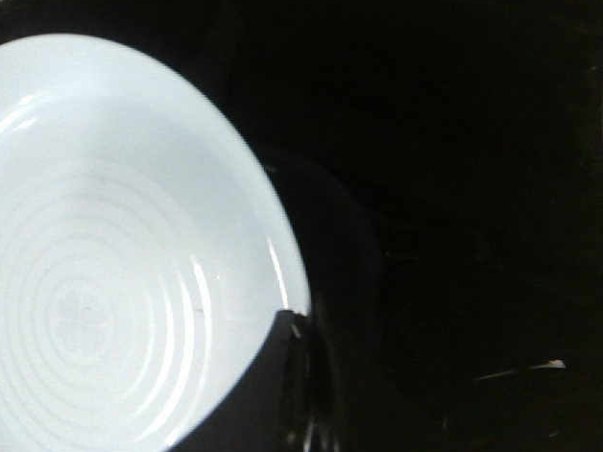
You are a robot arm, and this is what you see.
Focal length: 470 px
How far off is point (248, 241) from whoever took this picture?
145 millimetres.
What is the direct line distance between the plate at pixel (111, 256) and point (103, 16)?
141 millimetres.
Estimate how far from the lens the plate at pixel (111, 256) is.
156 millimetres.
